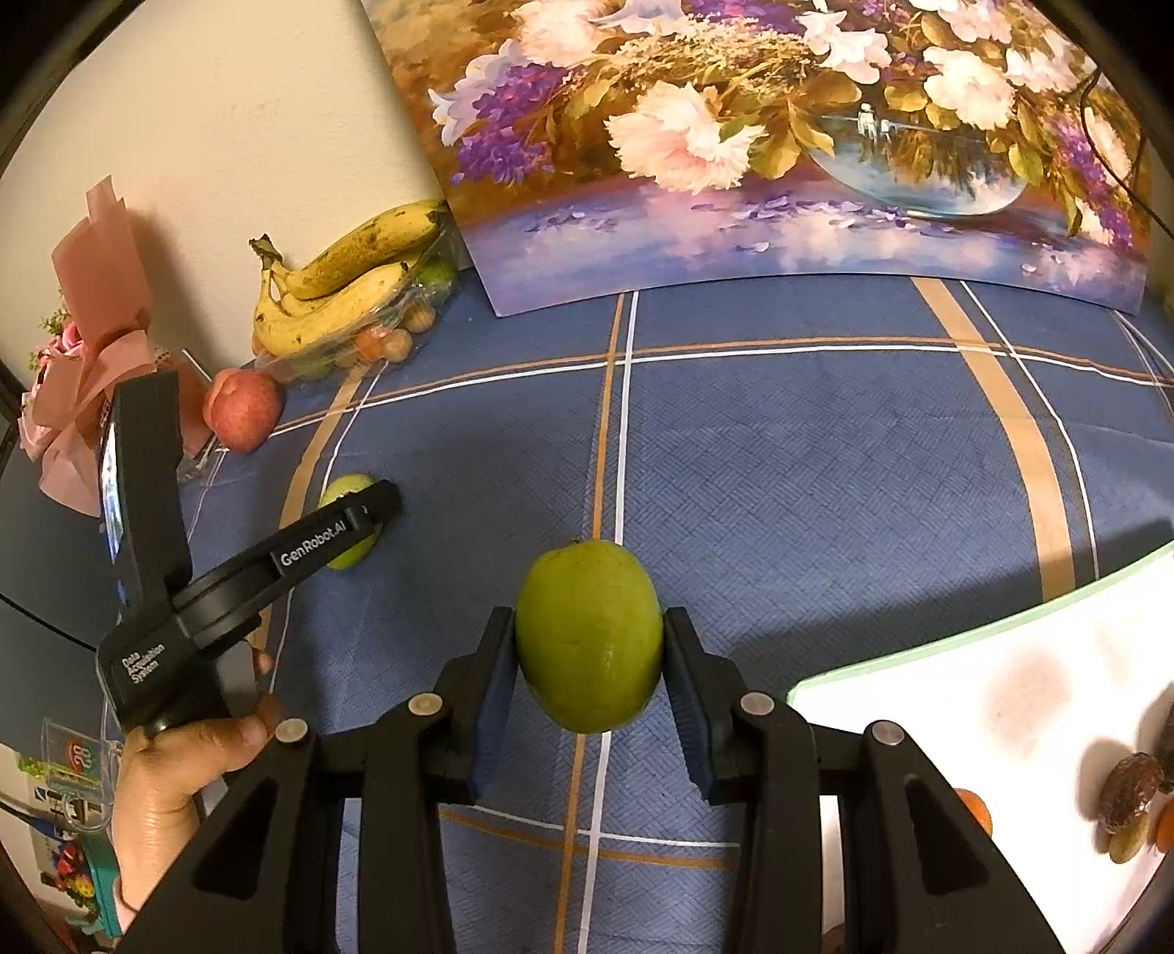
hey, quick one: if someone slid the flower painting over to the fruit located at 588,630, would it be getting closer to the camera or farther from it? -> Closer
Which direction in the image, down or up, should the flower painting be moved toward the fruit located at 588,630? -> Down
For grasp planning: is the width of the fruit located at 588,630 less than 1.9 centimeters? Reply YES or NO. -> NO
